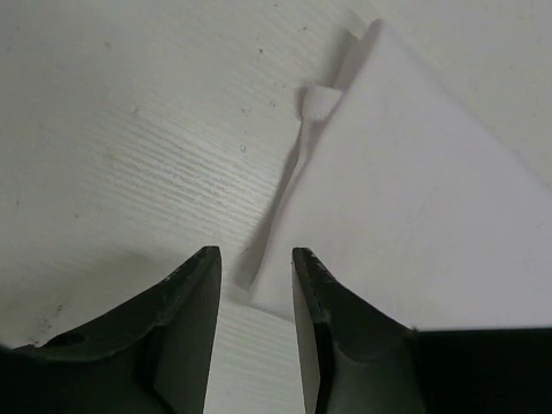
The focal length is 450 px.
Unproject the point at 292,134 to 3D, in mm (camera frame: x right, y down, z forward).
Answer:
(8, -34, 210)

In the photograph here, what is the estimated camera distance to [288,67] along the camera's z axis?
209mm

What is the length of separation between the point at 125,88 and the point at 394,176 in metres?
0.147

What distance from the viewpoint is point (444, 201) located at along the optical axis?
26.8 centimetres

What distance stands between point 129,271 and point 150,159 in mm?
44

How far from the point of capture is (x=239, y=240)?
0.195 m

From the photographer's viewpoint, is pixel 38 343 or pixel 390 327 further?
pixel 38 343

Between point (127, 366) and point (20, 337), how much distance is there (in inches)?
4.50

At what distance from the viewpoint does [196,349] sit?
0.371ft

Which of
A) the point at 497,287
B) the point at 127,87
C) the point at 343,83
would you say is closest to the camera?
the point at 127,87

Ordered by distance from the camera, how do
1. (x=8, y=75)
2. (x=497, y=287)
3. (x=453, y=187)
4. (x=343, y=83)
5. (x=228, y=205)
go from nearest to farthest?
(x=8, y=75), (x=228, y=205), (x=343, y=83), (x=453, y=187), (x=497, y=287)

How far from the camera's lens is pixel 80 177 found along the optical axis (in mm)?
161

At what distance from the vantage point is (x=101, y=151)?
16.5 cm

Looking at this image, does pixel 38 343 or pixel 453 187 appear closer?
pixel 38 343

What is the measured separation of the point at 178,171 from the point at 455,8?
0.207 m

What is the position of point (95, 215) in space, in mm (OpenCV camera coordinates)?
(-67, 3, 164)

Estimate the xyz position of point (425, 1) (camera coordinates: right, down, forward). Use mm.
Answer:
(87, -119, 260)

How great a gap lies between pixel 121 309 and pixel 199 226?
95 mm

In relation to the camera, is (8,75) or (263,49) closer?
(8,75)

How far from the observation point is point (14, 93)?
150mm

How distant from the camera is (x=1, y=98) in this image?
0.148 metres

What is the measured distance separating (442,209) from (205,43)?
0.167 metres

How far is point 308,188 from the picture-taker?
0.215m
